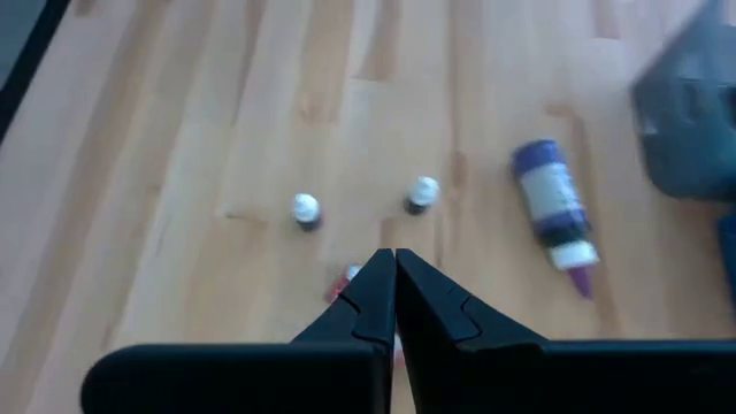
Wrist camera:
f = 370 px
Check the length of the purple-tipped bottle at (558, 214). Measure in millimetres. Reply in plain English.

Somewhere around 120 mm.

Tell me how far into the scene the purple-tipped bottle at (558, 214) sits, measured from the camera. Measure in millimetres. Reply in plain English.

Somewhere near 267 mm.

